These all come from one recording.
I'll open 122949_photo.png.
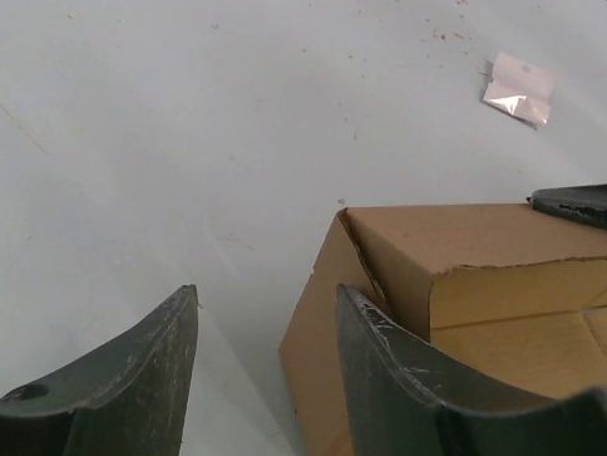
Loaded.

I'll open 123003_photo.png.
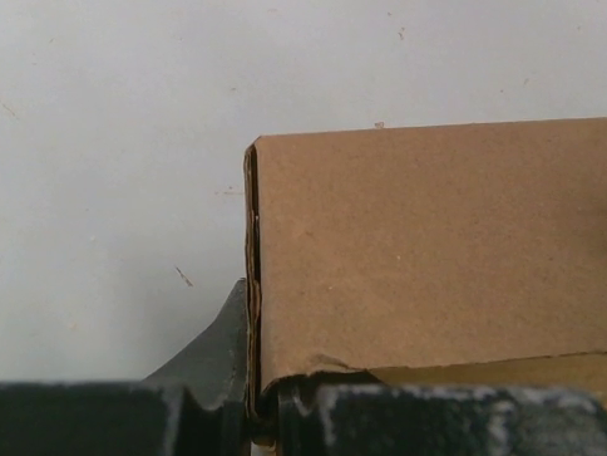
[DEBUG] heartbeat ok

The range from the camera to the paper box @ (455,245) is 9.0 centimetres.
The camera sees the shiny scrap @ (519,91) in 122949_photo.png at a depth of 40.2 centimetres.
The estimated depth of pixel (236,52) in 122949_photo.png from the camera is 33.6 centimetres.
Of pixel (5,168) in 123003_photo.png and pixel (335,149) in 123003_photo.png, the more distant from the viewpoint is pixel (5,168) in 123003_photo.png.
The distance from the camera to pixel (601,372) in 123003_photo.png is 8.2 centimetres.
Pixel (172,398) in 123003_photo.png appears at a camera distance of 3.4 centimetres.
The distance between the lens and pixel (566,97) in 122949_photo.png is 43.3 centimetres.
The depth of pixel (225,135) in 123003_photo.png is 20.9 centimetres.
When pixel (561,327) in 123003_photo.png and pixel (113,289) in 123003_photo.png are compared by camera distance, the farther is pixel (113,289) in 123003_photo.png.
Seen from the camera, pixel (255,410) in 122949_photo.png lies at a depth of 20.3 centimetres.
